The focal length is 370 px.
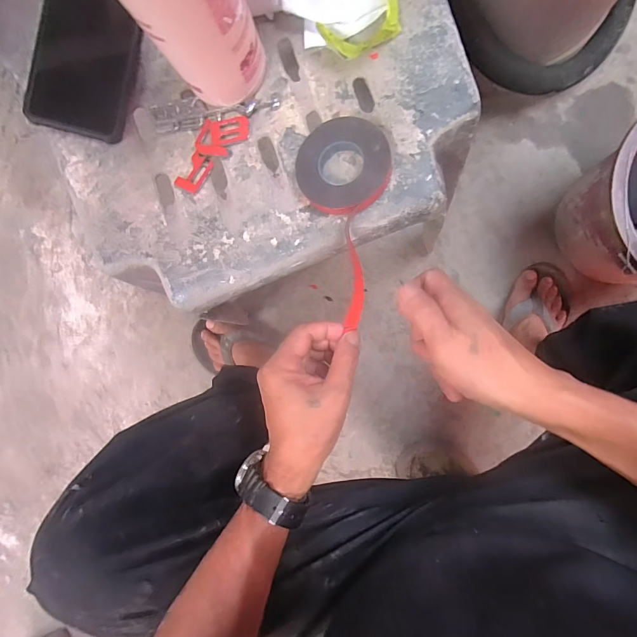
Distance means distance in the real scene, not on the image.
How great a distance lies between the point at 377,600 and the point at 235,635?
11.1 cm

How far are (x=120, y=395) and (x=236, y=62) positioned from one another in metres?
0.693

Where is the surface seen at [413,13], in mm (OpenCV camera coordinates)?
(80, -256, 312)

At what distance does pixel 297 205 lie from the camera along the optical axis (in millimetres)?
338

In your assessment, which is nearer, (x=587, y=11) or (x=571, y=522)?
(x=571, y=522)

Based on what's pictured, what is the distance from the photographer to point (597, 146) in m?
0.654

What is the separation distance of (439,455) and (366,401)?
0.543ft

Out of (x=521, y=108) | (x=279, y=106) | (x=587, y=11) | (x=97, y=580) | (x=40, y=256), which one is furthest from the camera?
(x=40, y=256)

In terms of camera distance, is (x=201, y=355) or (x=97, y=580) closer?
(x=97, y=580)

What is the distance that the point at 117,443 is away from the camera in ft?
1.295

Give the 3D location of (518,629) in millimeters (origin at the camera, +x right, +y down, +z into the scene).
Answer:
(122, 190, 227)

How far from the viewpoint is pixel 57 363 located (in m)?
0.781

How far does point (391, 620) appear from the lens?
0.262 m

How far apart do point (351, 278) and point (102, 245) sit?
0.459 m

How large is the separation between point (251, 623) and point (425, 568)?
0.469 ft

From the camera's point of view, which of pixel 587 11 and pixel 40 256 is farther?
pixel 40 256

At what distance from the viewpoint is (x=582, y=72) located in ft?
1.973

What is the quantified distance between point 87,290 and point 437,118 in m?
0.748

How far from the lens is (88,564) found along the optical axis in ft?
0.943

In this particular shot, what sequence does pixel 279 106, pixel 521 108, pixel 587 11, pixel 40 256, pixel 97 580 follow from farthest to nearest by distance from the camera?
1. pixel 40 256
2. pixel 521 108
3. pixel 587 11
4. pixel 279 106
5. pixel 97 580

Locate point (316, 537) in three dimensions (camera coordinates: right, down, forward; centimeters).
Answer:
(-0.2, 21.4, 36.3)

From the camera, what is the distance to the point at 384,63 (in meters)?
0.324

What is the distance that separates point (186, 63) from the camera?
30.1cm
